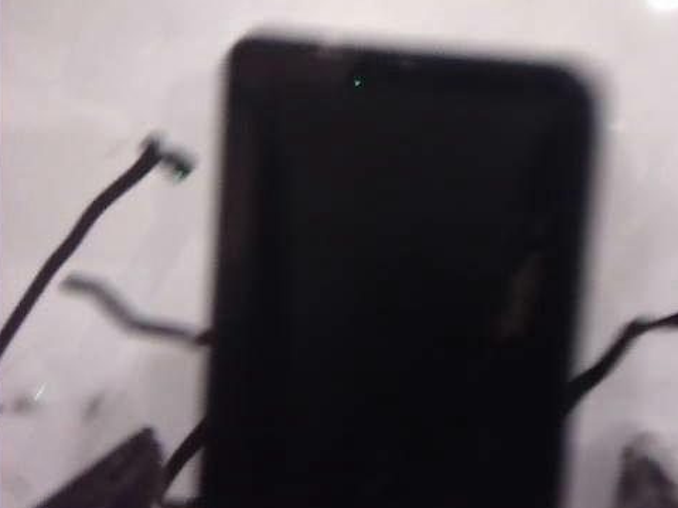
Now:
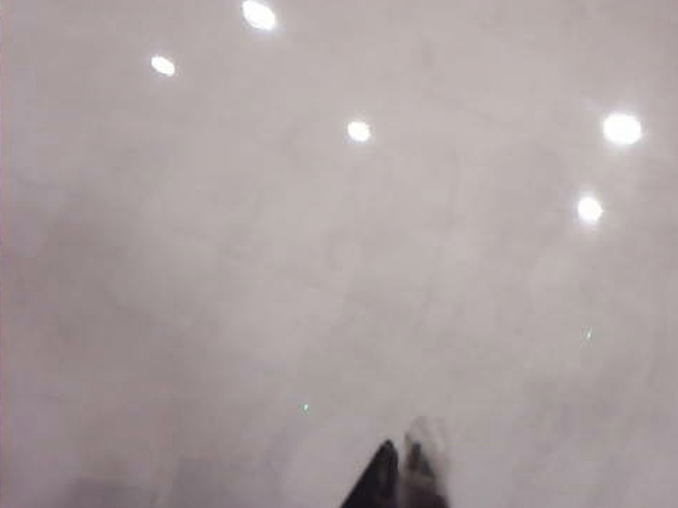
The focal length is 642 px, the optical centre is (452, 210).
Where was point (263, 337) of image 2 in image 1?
out of view
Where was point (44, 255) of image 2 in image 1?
out of view
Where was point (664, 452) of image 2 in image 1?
out of view
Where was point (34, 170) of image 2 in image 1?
out of view
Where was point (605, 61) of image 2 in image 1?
out of view
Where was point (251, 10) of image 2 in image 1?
out of view
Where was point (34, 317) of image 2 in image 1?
out of view
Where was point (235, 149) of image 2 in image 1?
out of view
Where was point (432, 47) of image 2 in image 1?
out of view
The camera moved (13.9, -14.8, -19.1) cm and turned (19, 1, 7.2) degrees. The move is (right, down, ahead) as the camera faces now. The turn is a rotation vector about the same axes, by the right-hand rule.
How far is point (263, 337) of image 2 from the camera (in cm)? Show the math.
Same point in image 1: out of view, so can't triangulate
Depth by eye ≈ 27.6 cm
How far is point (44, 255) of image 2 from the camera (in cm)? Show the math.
Same point in image 1: out of view, so can't triangulate
Depth by eye ≈ 28.6 cm
